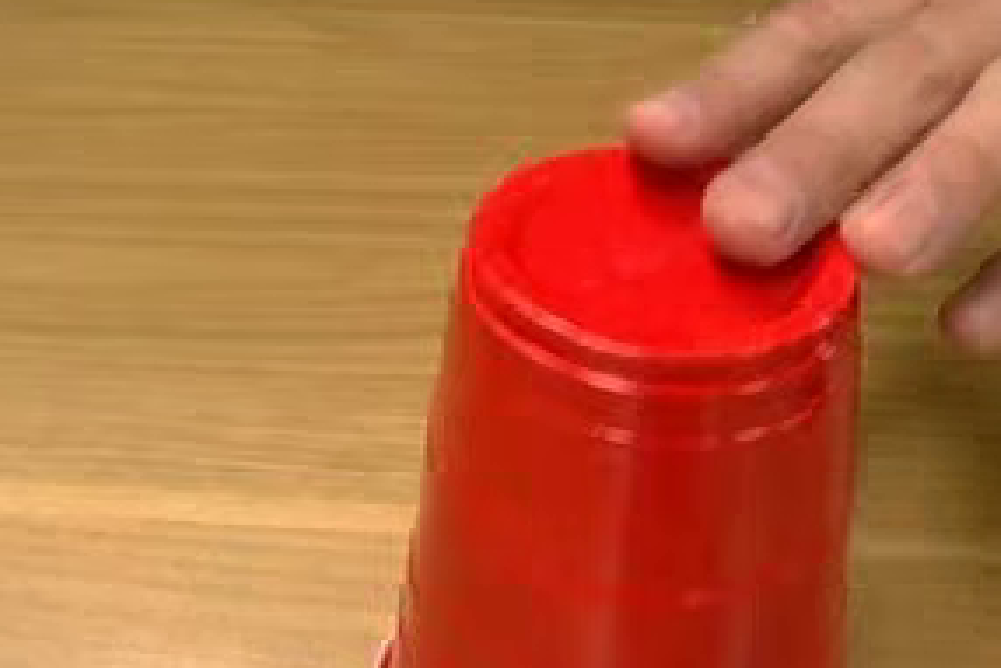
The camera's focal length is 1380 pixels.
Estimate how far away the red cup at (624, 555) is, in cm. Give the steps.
Real size ≈ 6.9 cm
Endpoints: (423, 512), (840, 602)
Apparent size = sqrt((840 - 423)^2 + (602 - 512)^2) = 427 px
Depth = focal length * real size / apparent size = 1380 * 6.9 / 427 = 22.3 cm
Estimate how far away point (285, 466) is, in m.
0.328
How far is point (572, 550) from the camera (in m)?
0.199
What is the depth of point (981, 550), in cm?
31.7
